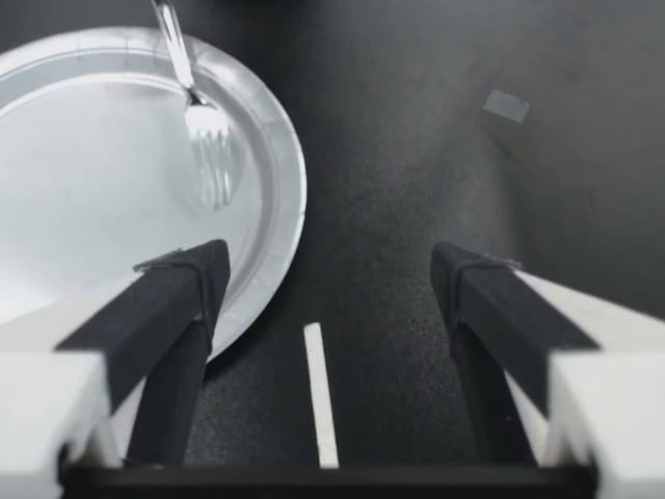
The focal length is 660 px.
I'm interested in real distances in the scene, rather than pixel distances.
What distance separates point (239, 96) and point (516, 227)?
19.3 cm

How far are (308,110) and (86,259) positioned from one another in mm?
168

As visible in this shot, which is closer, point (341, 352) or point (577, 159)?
point (341, 352)

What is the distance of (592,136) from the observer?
43.3cm

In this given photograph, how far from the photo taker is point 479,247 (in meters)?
0.39

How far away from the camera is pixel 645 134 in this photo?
435 millimetres

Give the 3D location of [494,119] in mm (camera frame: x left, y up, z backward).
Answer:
(-109, 93, -436)

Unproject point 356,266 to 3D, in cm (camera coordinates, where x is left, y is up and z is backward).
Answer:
(-1.6, -0.4, -38.5)

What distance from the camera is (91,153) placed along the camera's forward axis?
16.24 inches

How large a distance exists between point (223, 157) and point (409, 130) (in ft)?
0.40

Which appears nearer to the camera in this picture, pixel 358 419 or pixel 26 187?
pixel 358 419

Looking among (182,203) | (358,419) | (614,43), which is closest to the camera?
(358,419)

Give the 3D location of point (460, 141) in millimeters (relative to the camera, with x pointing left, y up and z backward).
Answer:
(-85, 76, -427)

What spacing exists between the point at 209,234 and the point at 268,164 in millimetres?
58

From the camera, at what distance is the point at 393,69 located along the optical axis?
0.45 meters

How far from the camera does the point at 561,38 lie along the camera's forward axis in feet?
1.54

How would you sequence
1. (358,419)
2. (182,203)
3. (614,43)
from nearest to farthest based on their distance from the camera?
1. (358,419)
2. (182,203)
3. (614,43)

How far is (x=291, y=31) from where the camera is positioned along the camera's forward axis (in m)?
0.47

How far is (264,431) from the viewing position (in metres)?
0.34

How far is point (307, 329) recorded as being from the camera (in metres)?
0.37

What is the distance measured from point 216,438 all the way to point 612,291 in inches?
9.34

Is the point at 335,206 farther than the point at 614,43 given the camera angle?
No
